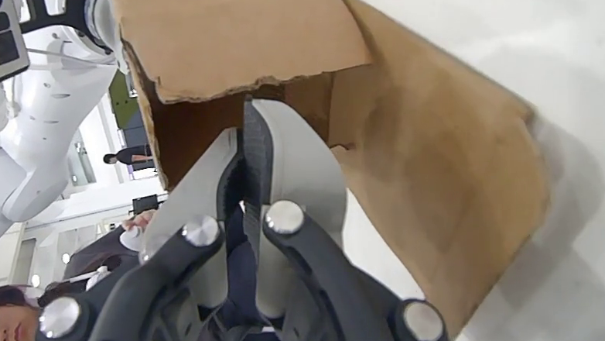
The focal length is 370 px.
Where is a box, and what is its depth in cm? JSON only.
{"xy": [435, 149], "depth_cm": 9.9}
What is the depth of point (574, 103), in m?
0.063
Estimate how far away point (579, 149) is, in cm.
6.4
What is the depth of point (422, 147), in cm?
10.4
